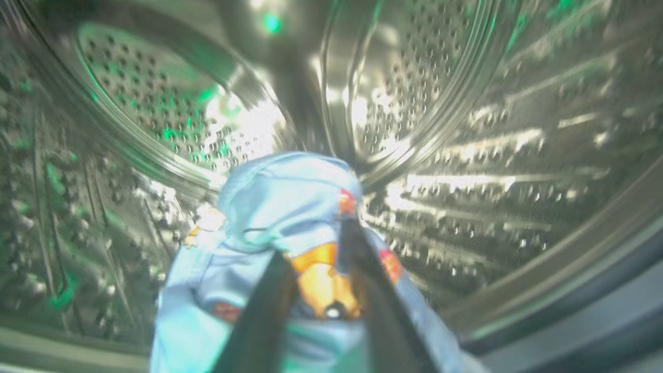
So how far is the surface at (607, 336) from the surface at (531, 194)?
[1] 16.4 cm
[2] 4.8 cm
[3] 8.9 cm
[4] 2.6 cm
[1] 16.4 cm
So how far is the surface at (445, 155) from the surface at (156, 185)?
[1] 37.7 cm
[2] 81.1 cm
[1] 37.7 cm
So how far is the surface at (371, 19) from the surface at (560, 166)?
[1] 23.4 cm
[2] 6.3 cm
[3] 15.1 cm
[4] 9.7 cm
[1] 23.4 cm
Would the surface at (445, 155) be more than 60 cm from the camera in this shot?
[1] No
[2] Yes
[1] No
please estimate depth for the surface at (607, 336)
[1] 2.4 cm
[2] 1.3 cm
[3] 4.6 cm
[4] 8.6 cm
[4] 8.6 cm
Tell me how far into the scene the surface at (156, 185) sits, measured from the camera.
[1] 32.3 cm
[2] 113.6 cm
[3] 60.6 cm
[1] 32.3 cm
